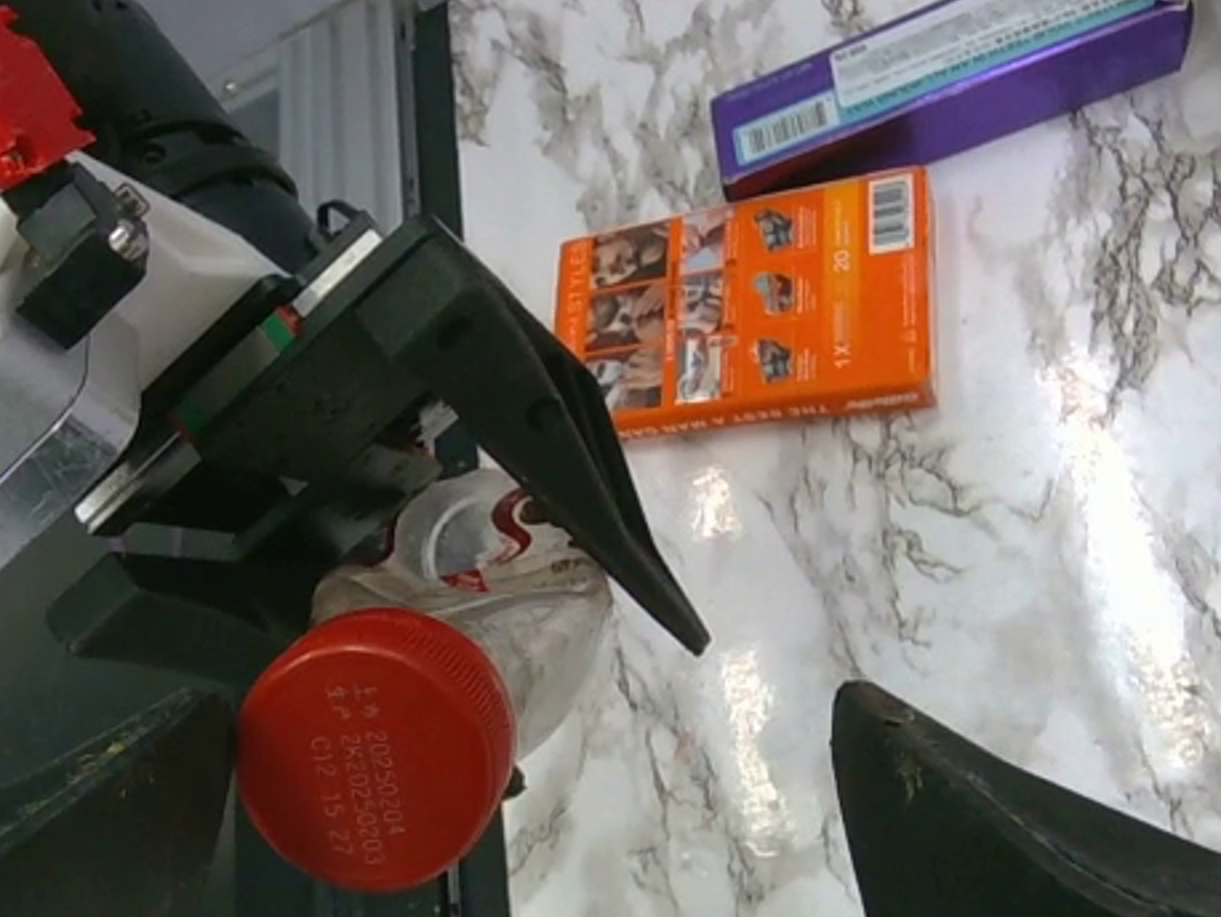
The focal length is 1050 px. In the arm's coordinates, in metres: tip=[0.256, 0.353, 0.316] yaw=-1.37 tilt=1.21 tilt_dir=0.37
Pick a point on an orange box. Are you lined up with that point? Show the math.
Orange box: at (766, 286)
Going straight down, the gripper lands at: (883, 824)
Error right in the image ≈ -0.022 m
Error up in the image ≈ 0.229 m
Image right, in the arm's axes = (cos(yaw), sin(yaw)) = (cos(-1.37), sin(-1.37)) = (0.199, -0.980)
Image up, in the arm's axes = (-sin(yaw), cos(yaw)) = (0.980, 0.199)
Move = error right × image right + error up × image up = -0.022 × (0.199, -0.980) + 0.229 × (0.980, 0.199) = (0.220, 0.067) m
New position = tip + move = (0.256, 0.353) + (0.220, 0.067) = (0.476, 0.420) m
Distance to move = √(0.220² + 0.067²) = 0.230 m
Lined up (within 0.02 m)? 0.230 ≥ 0.02, so no
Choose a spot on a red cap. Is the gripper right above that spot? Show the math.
Red cap: at (374, 745)
Going straight down, the gripper lands at: (883, 824)
Error right in the image ≈ -0.018 m
Error up in the image ≈ -0.005 m (measured in the arm's xy plane; from this camera angle, the point appears above the landing spot)
Image right, in the arm's axes = (cos(yaw), sin(yaw)) = (cos(-1.37), sin(-1.37)) = (0.199, -0.980)
Image up, in the arm's axes = (-sin(yaw), cos(yaw)) = (0.980, 0.199)
Move = error right × image right + error up × image up = -0.018 × (0.199, -0.980) + (-0.005) × (0.980, 0.199) = (-0.008, 0.017) m
New position = tip + move = (0.256, 0.353) + (-0.008, 0.017) = (0.248, 0.370) m
Distance to move = √((-0.008)² + 0.017²) = 0.019 m
Lined up (within 0.02 m)? 0.019 < 0.02, so yes
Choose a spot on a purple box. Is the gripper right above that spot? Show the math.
Purple box: at (953, 46)
Going straight down, the gripper lands at: (883, 824)
Error right in the image ≈ 0.068 m
Error up in the image ≈ 0.308 m
Image right, in the arm's axes = (cos(yaw), sin(yaw)) = (cos(-1.37), sin(-1.37)) = (0.199, -0.980)
Image up, in the arm's axes = (-sin(yaw), cos(yaw)) = (0.980, 0.199)
Move = error right × image right + error up × image up = 0.068 × (0.199, -0.980) + 0.308 × (0.980, 0.199) = (0.315, -0.005) m
New position = tip + move = (0.256, 0.353) + (0.315, -0.005) = (0.571, 0.348) m
Distance to move = √(0.315² + (-0.005)²) = 0.315 m
Lined up (within 0.02 m)? 0.315 ≥ 0.02, so no
